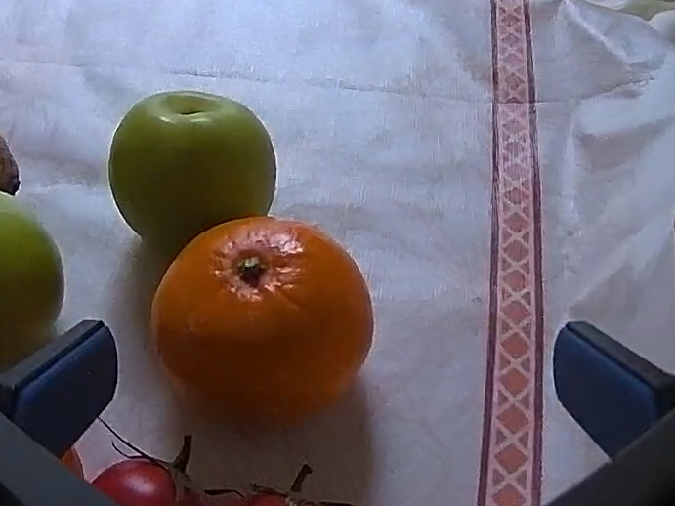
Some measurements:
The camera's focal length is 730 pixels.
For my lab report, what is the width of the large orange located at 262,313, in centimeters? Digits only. 5.7
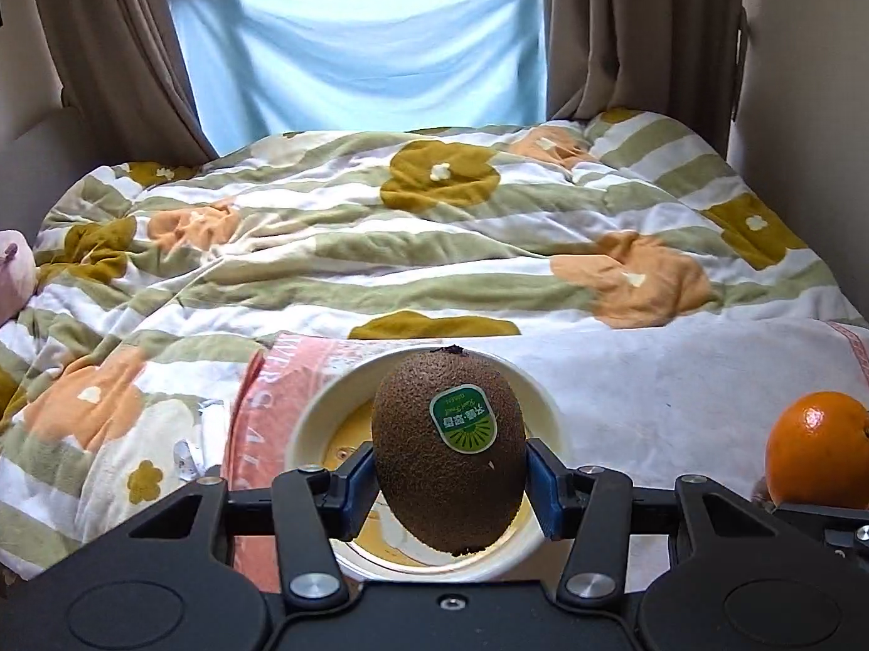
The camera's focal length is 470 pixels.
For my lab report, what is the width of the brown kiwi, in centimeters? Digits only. 4.5
